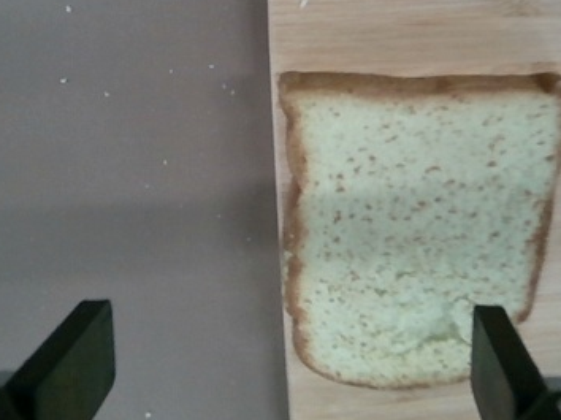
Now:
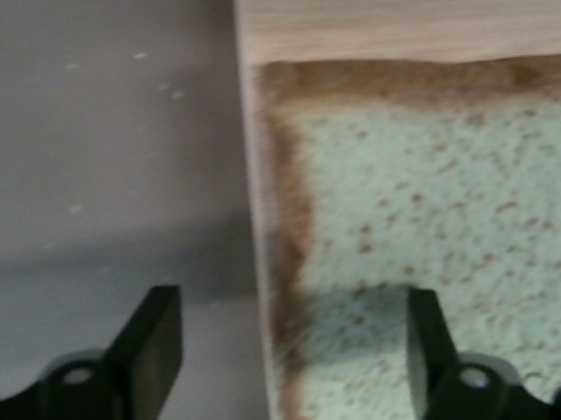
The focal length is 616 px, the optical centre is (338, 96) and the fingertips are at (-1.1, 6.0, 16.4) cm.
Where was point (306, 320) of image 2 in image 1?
[302, 234]
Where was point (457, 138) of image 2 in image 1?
[396, 121]
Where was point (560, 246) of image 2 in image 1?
[472, 201]
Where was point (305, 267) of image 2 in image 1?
[301, 197]
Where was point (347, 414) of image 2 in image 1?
[330, 309]
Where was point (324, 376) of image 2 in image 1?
[314, 277]
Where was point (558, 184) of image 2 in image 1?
[467, 157]
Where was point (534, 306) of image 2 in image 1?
[458, 244]
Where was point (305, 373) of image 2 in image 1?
[302, 273]
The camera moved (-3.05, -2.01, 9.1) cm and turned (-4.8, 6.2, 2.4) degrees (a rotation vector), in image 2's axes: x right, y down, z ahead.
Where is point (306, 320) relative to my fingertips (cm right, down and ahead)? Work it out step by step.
Same point in image 1: (302, 234)
Lens distortion: small
Corrected for the turn = (302, 234) rotated by (4.8, -6.2, -2.4) degrees = (240, 185)
Shift in y = 185 - 320 = -135 px
Pixels from centre = 185 - 96 = 89 px
Depth = (focal length × move down - pixels from centre × move ahead) / shift = (616 × (-2.01) - 89 × 9.1) / (-135) = (-1238.16 - 809.9) / (-135) = -2048.06 / (-135) = 15.2 cm
Right of the camera = (x - centre x) × depth / focal length = (306 - 338) × 15.2 / 616 = -0.8 cm
Down from the camera = (y - centre y) × depth / focal length = (320 - 96) × 15.2 / 616 = 5.5 cm
Offset = (right, down, depth) - fingertips = (-0.8, 5.5, 15.2) - (-1.1, 6.0, 16.4) = (0.3, -0.5, -1.2) cm
Between the fingers? yes
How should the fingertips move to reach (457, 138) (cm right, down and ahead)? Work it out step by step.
Same point in image 1: (396, 121)
Lens distortion: small
Corrected for the turn = (396, 121) rotated by (4.8, -6.2, -2.4) degrees = (329, 68)
Shift in x = 329 - 457 = -128 px
Pixels from centre = 329 - 338 = -9 px
Depth = (focal length × move right - pixels from centre × move ahead) / shift = (616 × (-3.05) - (-9) × 9.1) / (-128) = (-1878.8 - (-81.9)) / (-128) = -1796.9 / (-128) = 14.0 cm
Right of the camera = (x - centre x) × depth / focal length = (457 - 338) × 14.0 / 616 = 2.7 cm
Down from the camera = (y - centre y) × depth / focal length = (138 - 96) × 14.0 / 616 = 1.0 cm
Offset = (right, down, depth) - fingertips = (2.7, 1.0, 14.0) - (-1.1, 6.0, 16.4) = (3.8, -5.0, -2.4) cm
Between the fingers? no
